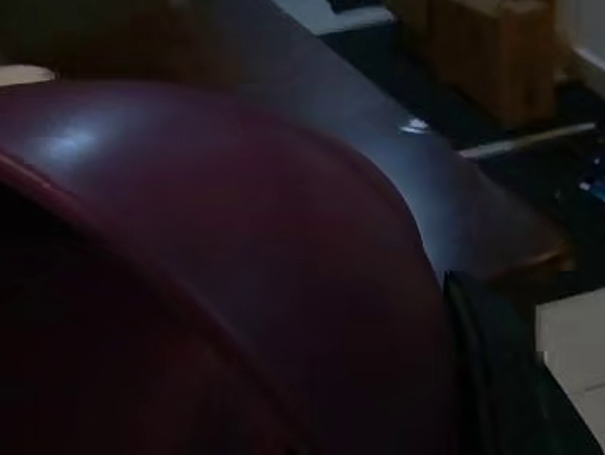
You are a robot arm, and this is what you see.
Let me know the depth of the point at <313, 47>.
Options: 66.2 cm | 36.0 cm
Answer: 66.2 cm
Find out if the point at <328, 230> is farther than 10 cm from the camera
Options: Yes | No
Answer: No
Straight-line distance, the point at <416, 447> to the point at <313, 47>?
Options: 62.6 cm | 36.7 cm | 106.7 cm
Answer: 62.6 cm
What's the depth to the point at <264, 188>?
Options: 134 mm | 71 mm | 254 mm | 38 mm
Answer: 71 mm
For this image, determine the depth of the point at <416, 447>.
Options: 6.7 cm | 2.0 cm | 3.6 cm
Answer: 6.7 cm
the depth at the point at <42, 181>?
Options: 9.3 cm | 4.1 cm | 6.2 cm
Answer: 6.2 cm
